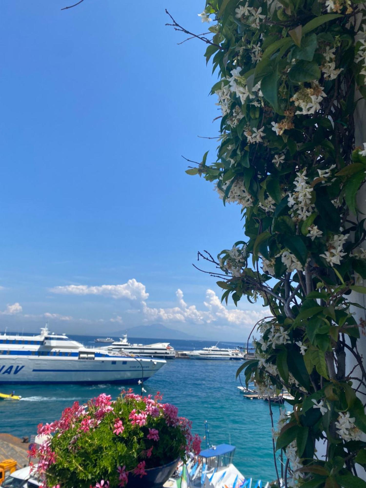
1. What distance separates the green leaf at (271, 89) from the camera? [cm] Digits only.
71.4
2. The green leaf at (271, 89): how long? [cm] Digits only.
9.4
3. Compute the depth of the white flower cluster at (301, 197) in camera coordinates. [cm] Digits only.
76.3
